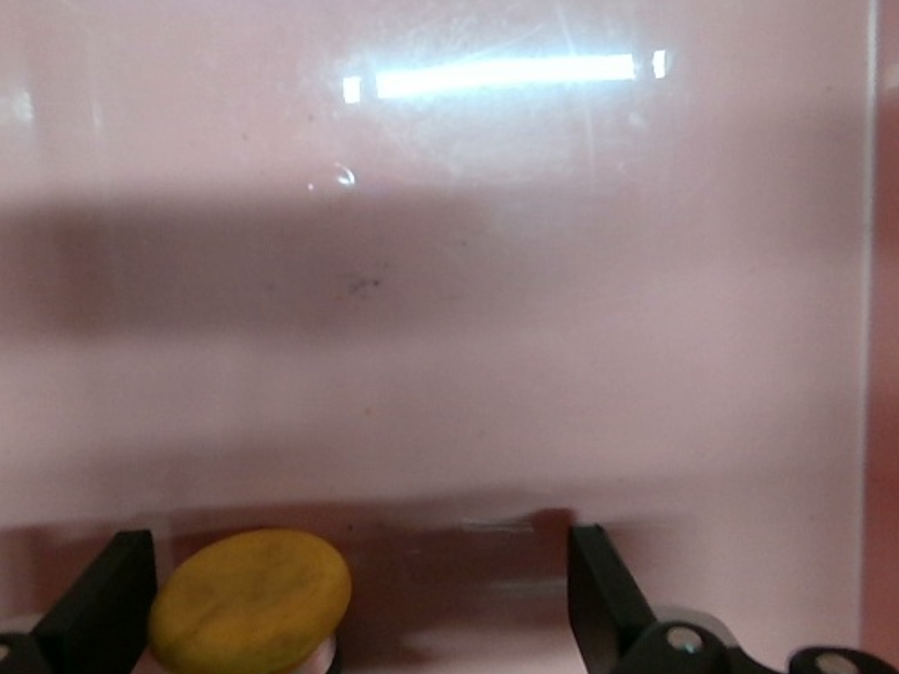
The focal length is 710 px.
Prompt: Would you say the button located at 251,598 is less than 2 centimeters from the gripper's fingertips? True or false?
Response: false

